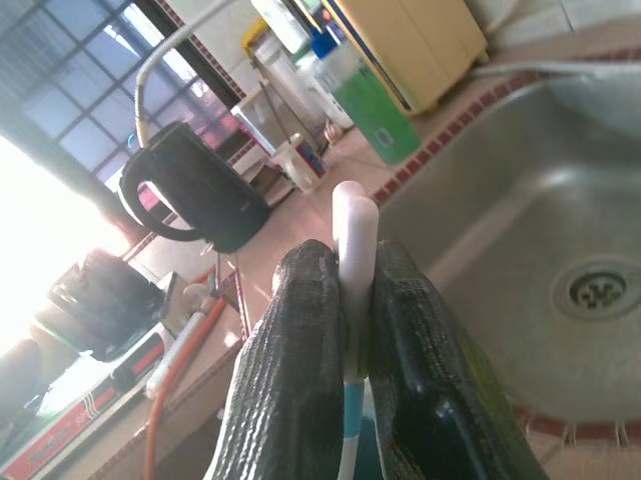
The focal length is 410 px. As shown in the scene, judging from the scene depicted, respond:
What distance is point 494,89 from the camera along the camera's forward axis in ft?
1.744

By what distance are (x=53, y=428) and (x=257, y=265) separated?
0.614 m

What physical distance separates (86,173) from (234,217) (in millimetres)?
650

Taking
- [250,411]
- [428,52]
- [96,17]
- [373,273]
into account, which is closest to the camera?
[250,411]

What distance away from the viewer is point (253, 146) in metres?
1.142

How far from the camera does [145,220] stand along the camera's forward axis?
74.7 cm

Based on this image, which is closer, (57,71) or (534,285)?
(534,285)

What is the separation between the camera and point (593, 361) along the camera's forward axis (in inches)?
14.61

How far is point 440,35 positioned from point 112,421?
964 millimetres

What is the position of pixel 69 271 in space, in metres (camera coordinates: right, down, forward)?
(-0.530, 0.081, 0.849)

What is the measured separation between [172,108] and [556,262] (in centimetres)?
107.2

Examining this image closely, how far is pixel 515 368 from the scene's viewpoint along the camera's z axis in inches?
16.45

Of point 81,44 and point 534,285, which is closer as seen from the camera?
point 534,285

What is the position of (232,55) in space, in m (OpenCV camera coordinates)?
(-0.225, -0.462, 1.042)

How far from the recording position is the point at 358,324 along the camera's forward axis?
0.083 m

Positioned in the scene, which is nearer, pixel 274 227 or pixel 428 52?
pixel 428 52

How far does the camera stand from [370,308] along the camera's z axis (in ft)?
0.269

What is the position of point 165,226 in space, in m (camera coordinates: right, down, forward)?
(-0.292, -0.013, 0.762)

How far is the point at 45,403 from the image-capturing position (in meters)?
1.004

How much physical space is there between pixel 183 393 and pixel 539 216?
0.681 meters

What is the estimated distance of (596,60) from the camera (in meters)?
0.414

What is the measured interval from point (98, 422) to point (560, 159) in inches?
39.12

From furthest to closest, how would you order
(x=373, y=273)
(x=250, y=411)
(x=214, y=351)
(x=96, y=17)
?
1. (x=96, y=17)
2. (x=214, y=351)
3. (x=373, y=273)
4. (x=250, y=411)
